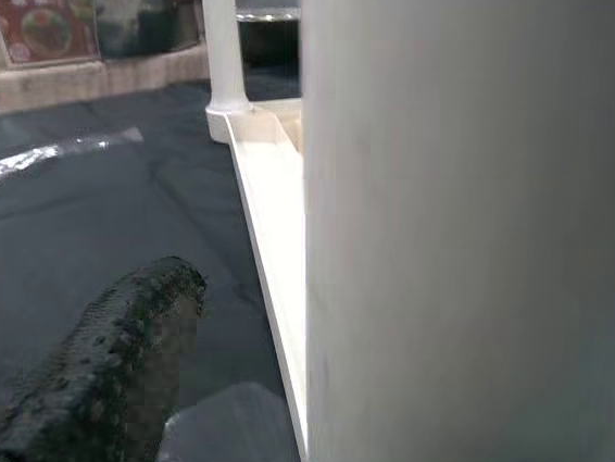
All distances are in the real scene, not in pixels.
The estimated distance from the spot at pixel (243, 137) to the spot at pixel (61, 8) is 62 cm.
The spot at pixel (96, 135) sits 54 cm from the camera.
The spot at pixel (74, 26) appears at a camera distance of 85 cm.
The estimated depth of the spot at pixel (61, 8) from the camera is 83 cm.
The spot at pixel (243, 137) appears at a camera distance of 48 cm.
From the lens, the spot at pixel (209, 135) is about 53 cm away.
